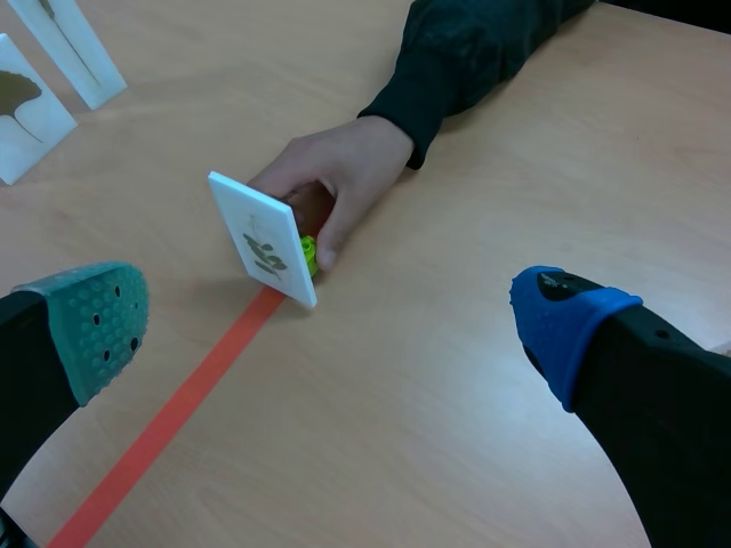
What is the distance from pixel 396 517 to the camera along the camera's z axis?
272 mm

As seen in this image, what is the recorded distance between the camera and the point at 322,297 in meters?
0.349

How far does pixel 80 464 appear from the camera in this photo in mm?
297

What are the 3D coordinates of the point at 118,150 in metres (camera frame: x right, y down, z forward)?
(-0.254, -0.121, 0.441)

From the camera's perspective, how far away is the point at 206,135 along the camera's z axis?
0.444 m

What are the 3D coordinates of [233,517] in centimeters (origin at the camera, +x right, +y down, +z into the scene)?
(-8.7, 15.4, 27.7)

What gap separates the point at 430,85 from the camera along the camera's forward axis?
1.207ft

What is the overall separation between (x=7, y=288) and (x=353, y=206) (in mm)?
301

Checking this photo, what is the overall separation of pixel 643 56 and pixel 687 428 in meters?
0.535

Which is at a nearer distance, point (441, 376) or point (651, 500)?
point (651, 500)

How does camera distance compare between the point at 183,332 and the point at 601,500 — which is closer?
the point at 601,500

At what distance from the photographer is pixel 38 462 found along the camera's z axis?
299 mm

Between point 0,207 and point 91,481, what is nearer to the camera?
point 91,481

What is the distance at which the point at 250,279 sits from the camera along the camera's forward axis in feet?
1.182

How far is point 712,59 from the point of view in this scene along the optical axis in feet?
1.511

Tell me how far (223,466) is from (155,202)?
243 millimetres

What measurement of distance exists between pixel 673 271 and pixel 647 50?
0.277 metres

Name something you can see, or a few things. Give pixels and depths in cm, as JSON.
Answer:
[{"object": "card", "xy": [265, 241], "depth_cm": 28.8}]
